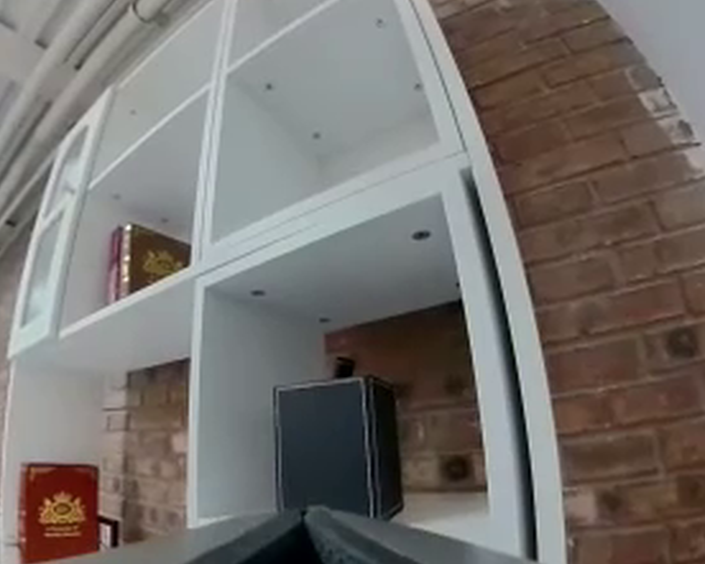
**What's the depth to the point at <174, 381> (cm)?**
82 centimeters

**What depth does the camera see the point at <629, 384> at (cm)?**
42 centimeters

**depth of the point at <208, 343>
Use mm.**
368 millimeters

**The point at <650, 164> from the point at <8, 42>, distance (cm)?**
242 centimeters

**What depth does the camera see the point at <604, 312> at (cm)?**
47 centimeters

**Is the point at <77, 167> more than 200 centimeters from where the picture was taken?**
nope

